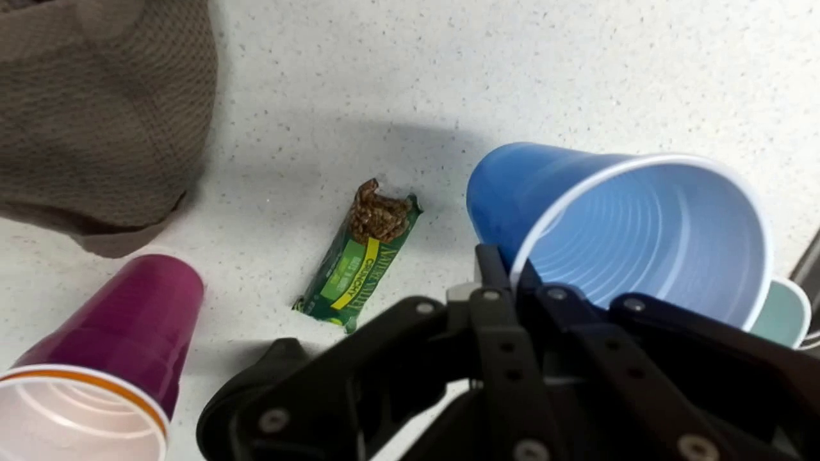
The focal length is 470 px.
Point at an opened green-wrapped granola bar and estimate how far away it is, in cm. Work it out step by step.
Position in the image: (358, 257)
Endpoints: (333, 240), (387, 270)
Size in the image = sqrt((387 - 333)^2 + (270 - 240)^2) = 62 px
Real size ≈ 4.3 cm
Distance from the camera = focal length * real size / size in the image = 470 * 4.3 / 62 = 32.6 cm
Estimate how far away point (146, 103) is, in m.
0.234
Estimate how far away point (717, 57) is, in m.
0.288
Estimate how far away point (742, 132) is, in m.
0.316
